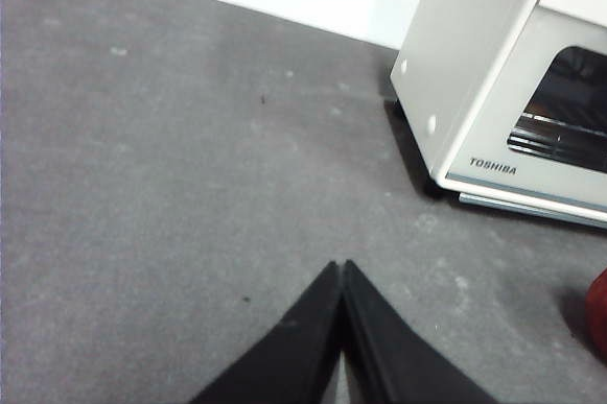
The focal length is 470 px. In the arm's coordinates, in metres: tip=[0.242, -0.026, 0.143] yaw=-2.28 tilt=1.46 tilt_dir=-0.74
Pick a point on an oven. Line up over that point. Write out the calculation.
Oven: pixel (542, 74)
Where the gripper would land: below the image
Gap right in the image ≈ 0.138 m
Gap up in the image ≈ 0.226 m
Image right, in the arm's axes = (cos(yaw), sin(yaw)) = (cos(-2.28), sin(-2.28)) = (-0.651, -0.759)
Image up, in the arm's axes = (-sin(yaw), cos(yaw)) = (0.759, -0.651)
Move = gap right × image right + gap up × image up = 0.138 × (-0.651, -0.759) + 0.226 × (0.759, -0.651) = (0.082, -0.252) m
Goal = tip + move = (0.242, -0.026) + (0.082, -0.252) = (0.324, -0.278) m
Length of the move = √(0.082² + (-0.252)²) = 0.265 m
Lined up already (within 0.02 m)? 0.265 ≥ 0.02, so no
